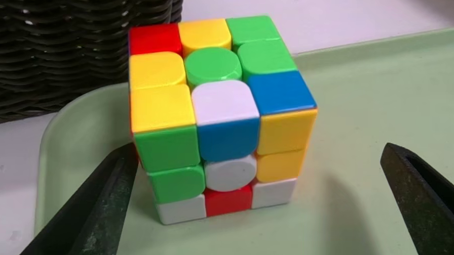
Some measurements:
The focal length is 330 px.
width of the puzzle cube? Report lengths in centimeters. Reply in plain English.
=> It's about 6 cm across.
